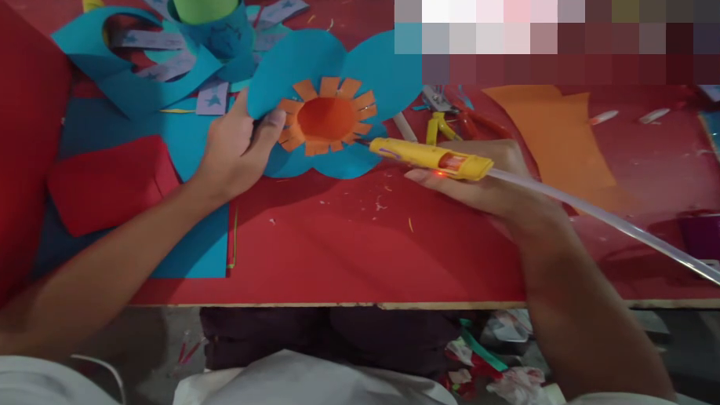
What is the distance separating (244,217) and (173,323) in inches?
37.77

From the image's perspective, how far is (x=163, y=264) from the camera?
227mm

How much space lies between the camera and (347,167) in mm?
298

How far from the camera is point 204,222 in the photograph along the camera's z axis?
0.253 metres

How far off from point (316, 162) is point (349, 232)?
11.3cm

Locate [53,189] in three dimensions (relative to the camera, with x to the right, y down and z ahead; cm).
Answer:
(-34.7, -2.2, 21.4)

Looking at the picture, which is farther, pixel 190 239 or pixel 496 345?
pixel 496 345

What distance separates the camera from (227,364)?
32.2cm

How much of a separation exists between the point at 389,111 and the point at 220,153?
0.539 feet

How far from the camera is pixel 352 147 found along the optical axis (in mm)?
283

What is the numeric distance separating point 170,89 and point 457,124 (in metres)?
0.374

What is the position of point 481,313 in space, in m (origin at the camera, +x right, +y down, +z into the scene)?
(0.309, 0.388, 0.718)

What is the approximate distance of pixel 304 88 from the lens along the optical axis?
0.200 metres

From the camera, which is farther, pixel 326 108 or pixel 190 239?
pixel 326 108

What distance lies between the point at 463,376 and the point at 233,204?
1.164 meters

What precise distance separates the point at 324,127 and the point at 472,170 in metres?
0.159

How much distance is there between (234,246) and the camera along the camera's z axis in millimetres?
254

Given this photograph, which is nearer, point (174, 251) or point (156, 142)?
point (174, 251)

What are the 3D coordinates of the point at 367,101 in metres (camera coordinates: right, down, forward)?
(0.004, -0.117, 0.234)

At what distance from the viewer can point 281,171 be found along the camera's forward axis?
277 mm

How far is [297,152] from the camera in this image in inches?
10.24
